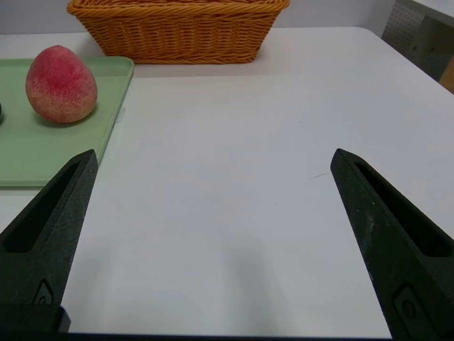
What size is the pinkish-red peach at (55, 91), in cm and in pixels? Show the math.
Real size ≈ 7.0 cm
Opposite edges: (36, 112), (83, 64)
Size in pixels = √((83 - 36)² + (112 - 64)²) = 67 px
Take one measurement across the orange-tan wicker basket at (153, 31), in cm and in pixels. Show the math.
Real size ≈ 24.2 cm
Opposite edges: (89, 31), (267, 31)
Size in pixels = 267 - 89 = 178 px
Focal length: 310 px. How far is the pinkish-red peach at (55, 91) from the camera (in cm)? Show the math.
Distance = focal length × real size / size in pixels = 310 × 7.0 / 67 = 32.4 cm
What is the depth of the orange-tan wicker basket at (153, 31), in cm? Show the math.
Distance = focal length × real size / size in pixels = 310 × 24.2 / 178 = 42.1 cm
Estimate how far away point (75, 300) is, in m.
0.192
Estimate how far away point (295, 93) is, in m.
0.381
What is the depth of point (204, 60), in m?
0.449
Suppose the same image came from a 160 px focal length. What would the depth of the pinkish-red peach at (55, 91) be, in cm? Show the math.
Distance = focal length × real size / size in pixels = 160 × 7.0 / 67 = 16.7 cm
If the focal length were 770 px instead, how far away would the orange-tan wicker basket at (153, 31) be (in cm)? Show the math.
Distance = focal length × real size / size in pixels = 770 × 24.2 / 178 = 104.7 cm
